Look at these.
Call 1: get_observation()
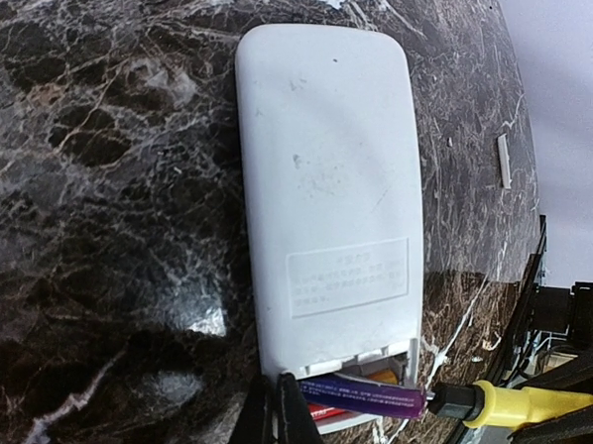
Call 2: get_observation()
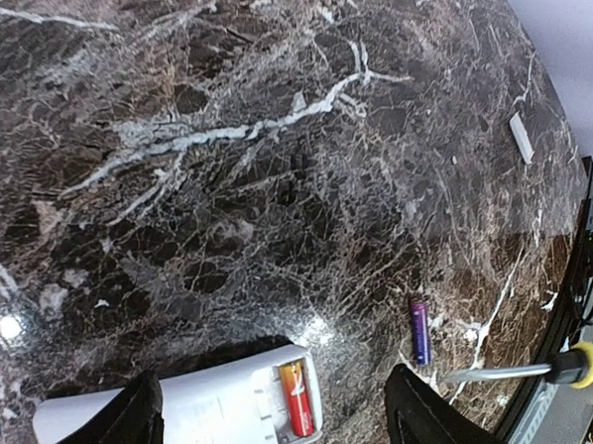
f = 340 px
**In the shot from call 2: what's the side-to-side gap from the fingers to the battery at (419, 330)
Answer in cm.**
Right 9.4 cm.

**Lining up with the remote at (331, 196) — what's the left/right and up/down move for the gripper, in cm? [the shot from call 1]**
Right 1.4 cm; up 5.3 cm.

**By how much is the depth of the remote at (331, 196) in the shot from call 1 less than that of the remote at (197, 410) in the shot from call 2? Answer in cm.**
3.3 cm.

